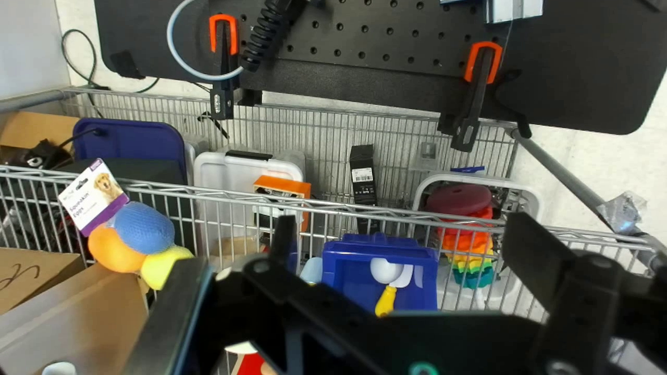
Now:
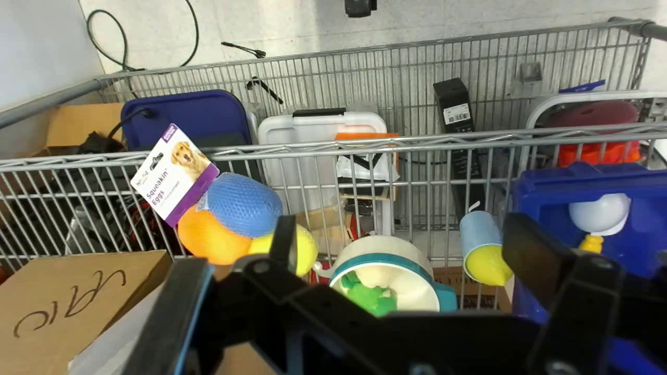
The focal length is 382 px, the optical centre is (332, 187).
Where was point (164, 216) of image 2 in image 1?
[81, 228]
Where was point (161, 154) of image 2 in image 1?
[86, 179]
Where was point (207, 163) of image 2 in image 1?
[120, 192]
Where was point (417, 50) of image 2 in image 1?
[343, 116]
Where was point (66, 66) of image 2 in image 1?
[34, 74]
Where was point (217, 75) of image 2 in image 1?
[170, 106]
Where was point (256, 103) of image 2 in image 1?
[203, 135]
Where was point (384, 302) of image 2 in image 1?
hidden
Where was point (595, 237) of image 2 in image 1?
[391, 287]
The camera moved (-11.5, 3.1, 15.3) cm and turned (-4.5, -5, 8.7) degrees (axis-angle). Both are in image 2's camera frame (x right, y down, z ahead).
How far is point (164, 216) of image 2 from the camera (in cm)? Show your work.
Match in image 1: (81, 228)
Lens distortion: small
Corrected for the turn = (81, 228) rotated by (4.5, 5, -8.7) degrees = (134, 229)
Disparity in x = 134 − 164 = -30 px
Pixels from centre = 134 − 332 = -198 px
Depth = (focal length × move right − pixels from centre × move ahead) ÷ disparity = (382 × (-11.5) − (-198) × 15.3) ÷ (-30) = (-4393 − (-3029.4)) ÷ (-30) = -1363.6 ÷ (-30) = 45.5 cm
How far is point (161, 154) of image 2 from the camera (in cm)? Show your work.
Match in image 1: (86, 179)
Lens distortion: small
Corrected for the turn = (86, 179) rotated by (4.5, 5, -8.7) degrees = (130, 183)
Disparity in x = 130 − 161 = -31 px
Pixels from centre = 130 − 332 = -202 px
Depth = (focal length × move right − pixels from centre × move ahead) ÷ disparity = (382 × (-11.5) − (-202) × 15.3) ÷ (-31) = (-4393 − (-3090.6)) ÷ (-31) = -1302.4 ÷ (-31) = 42.0 cm
